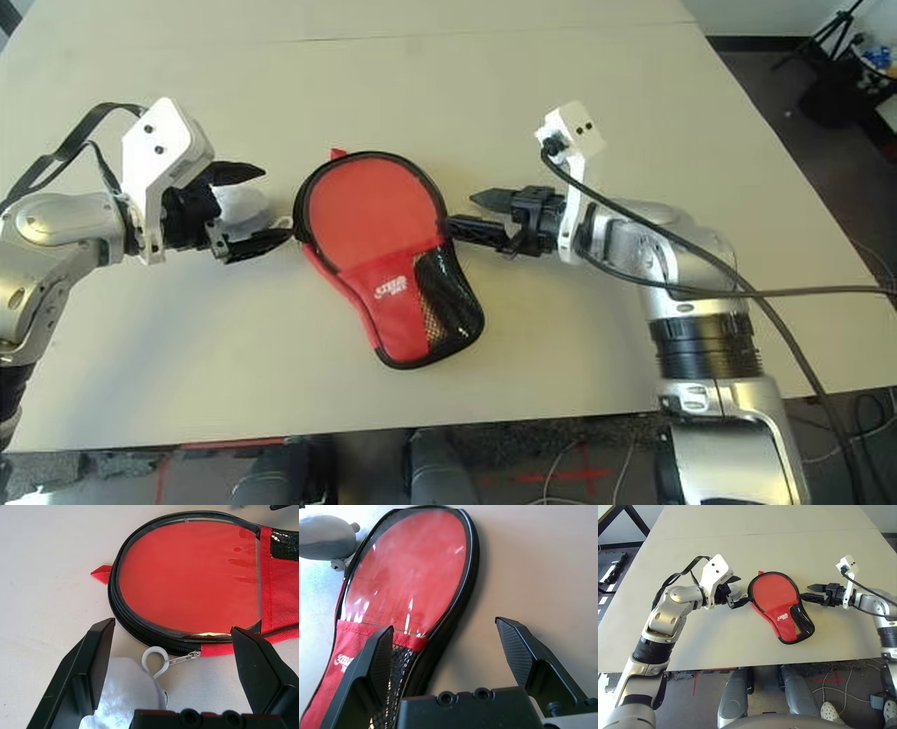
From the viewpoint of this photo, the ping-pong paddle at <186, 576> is 22.7cm away.
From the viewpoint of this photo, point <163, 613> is 21.0cm away.
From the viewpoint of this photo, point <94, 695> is 8.7cm away.
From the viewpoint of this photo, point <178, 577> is 22.8cm away.
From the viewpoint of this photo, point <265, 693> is 8.4cm away.
